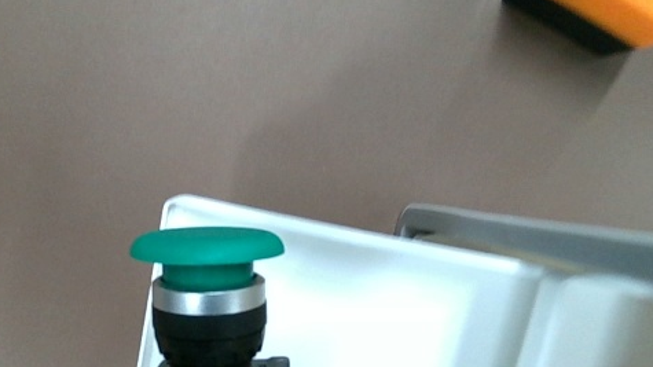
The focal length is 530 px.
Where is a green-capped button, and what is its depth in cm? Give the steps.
Position in the image: (201, 257)
Opposite edges: (136, 259), (261, 259)
Size in pixels = 261 - 136 = 125 px
True size ≈ 3.1 cm
Depth = focal length × true size / size in pixels = 530 × 3.1 / 125 = 13.1 cm
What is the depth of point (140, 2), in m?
0.310
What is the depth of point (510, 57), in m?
0.321
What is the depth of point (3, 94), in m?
0.314
